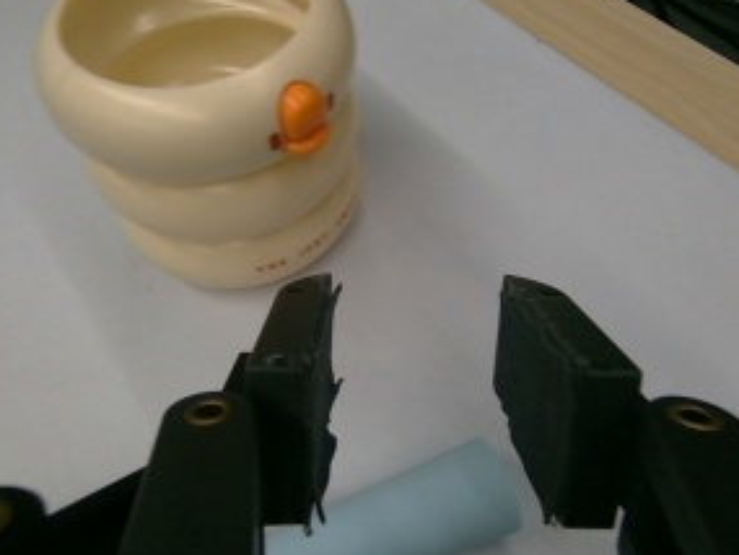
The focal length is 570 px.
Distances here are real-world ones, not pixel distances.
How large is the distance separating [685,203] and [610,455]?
22.1 cm

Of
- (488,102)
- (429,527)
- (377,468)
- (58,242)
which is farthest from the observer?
(488,102)

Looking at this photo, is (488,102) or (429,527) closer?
(429,527)

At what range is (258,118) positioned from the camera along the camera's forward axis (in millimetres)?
160

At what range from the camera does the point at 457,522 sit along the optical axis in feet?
0.548

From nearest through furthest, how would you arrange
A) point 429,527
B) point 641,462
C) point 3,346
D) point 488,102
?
point 641,462, point 429,527, point 3,346, point 488,102

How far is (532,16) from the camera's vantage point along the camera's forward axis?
1.163ft

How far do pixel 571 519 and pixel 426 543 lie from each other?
10.1 centimetres

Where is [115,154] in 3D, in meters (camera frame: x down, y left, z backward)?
(-0.037, 0.076, -0.167)

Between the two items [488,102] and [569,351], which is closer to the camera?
[569,351]

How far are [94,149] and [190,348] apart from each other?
8.6cm

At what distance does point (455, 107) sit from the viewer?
0.287m

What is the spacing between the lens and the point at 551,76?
298 mm

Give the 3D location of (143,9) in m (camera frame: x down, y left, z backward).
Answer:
(-0.098, 0.082, -0.203)

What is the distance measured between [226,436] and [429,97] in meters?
0.256

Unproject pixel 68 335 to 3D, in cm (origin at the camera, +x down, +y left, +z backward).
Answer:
(2.4, 12.2, -22.5)

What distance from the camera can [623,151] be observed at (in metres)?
0.271

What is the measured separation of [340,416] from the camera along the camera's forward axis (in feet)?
0.678

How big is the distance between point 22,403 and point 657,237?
0.269 m

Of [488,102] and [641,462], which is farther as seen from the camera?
[488,102]

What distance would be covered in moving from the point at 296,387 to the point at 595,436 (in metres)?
0.039

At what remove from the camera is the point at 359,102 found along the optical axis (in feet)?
0.948

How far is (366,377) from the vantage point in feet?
0.704
